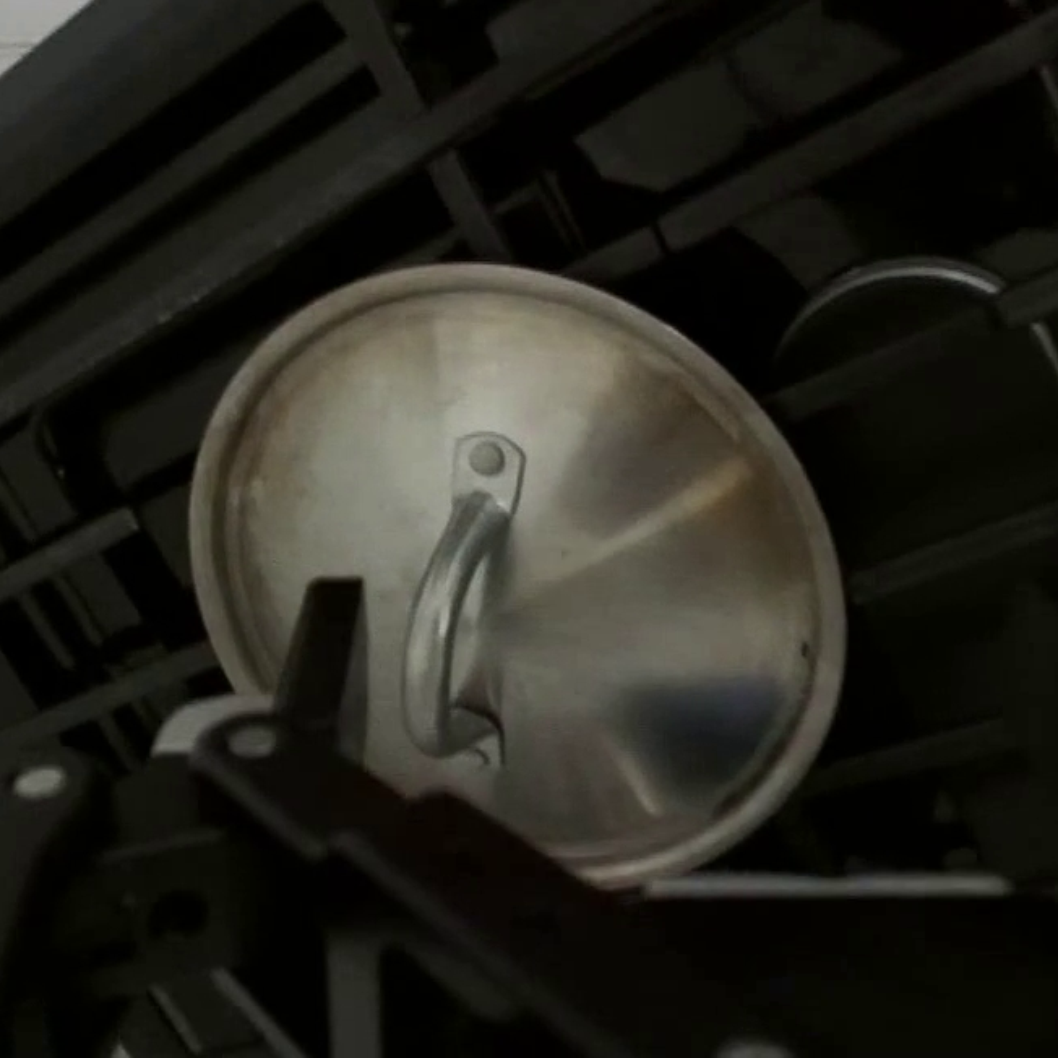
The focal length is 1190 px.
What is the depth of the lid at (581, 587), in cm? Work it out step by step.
Actual size ≈ 17.8 cm
Opposite edges: (239, 373), (822, 739)
Size in the image = √((822 - 239)² + (739 - 373)²) = 688 px
Distance = focal length × actual size / size in the image = 1190 × 17.8 / 688 = 30.8 cm
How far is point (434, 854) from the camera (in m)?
0.091
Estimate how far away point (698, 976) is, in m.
0.076
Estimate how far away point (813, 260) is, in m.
0.302
